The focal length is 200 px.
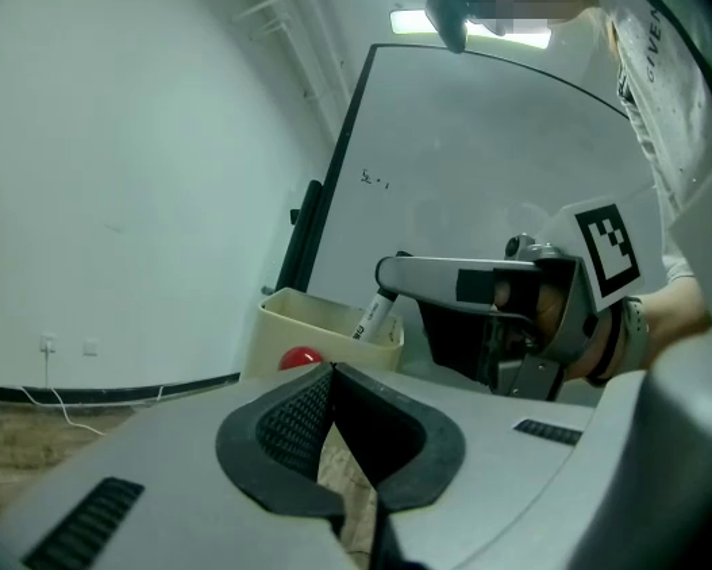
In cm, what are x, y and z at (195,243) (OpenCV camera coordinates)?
(-107.0, -26.1, 110.0)

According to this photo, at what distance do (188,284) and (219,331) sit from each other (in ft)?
1.592

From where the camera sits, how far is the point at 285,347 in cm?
14.2

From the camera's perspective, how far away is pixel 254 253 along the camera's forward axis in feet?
5.338

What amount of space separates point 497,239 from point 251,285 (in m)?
1.801

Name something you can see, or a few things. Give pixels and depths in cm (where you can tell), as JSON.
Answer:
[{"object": "box", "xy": [306, 323]}, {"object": "marker", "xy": [372, 315], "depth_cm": 16.0}]

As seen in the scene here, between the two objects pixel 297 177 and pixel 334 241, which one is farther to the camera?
pixel 297 177

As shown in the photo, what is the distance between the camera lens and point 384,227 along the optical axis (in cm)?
26.6

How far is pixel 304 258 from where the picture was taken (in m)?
0.264

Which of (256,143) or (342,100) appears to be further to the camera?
(342,100)

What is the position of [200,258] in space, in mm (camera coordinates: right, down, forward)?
(-1065, -166, 1161)

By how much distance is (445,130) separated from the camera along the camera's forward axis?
0.286m

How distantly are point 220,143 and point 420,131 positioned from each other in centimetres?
150.1

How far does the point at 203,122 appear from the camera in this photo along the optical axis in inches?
34.28

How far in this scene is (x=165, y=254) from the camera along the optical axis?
923 millimetres

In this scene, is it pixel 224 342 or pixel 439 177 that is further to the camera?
pixel 224 342

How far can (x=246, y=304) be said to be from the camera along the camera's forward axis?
5.368 feet

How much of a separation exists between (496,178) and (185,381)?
1.941 metres
